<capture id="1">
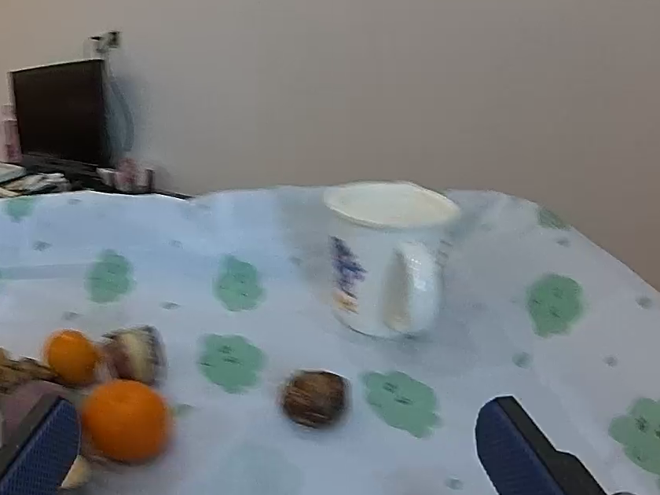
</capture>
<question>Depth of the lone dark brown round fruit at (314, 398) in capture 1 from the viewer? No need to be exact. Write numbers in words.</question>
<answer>ten inches</answer>
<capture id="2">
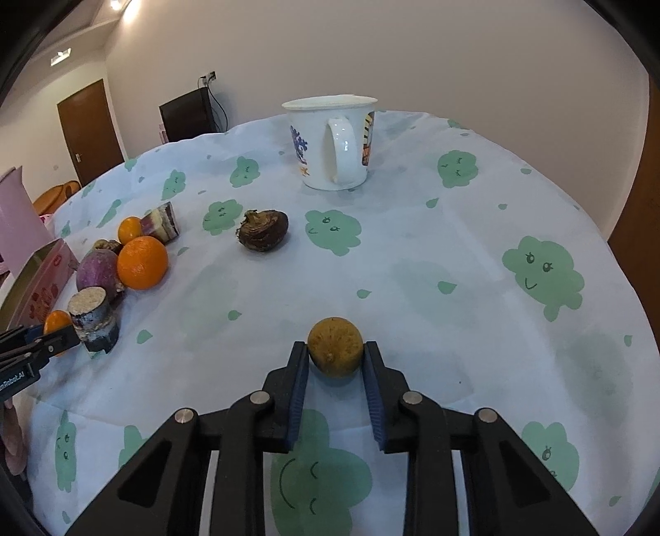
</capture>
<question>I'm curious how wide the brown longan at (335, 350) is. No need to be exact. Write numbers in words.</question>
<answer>one inch</answer>
